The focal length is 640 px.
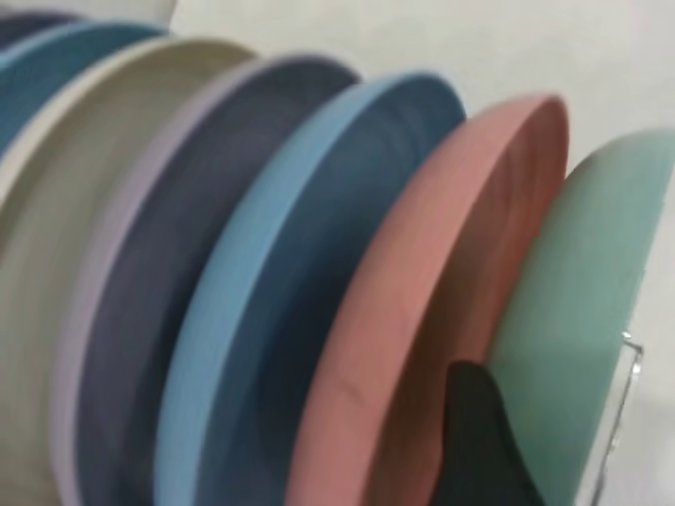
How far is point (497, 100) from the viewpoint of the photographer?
354mm

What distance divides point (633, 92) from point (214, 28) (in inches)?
9.97

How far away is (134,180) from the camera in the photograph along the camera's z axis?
0.173 metres

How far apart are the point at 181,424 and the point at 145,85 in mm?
123

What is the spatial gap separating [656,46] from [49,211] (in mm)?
301

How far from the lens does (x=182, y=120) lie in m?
0.185

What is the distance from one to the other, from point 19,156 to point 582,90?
0.275 metres

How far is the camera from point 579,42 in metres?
0.348

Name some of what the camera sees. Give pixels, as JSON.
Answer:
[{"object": "salmon-pink plate", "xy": [443, 274]}, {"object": "green plate", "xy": [590, 296]}]

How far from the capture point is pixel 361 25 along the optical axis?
388 millimetres

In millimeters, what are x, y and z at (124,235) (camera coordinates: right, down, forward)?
(-56, -6, 164)

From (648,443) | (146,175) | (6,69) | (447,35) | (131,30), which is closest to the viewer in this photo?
(146,175)

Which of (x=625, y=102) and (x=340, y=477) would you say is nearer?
(x=340, y=477)

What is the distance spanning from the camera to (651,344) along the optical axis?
0.310 m

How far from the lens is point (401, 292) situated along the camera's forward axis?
0.132 meters

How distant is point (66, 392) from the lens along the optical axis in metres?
0.156

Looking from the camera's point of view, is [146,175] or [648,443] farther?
[648,443]

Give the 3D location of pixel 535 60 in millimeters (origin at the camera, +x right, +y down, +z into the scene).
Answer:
(103, -109, 352)
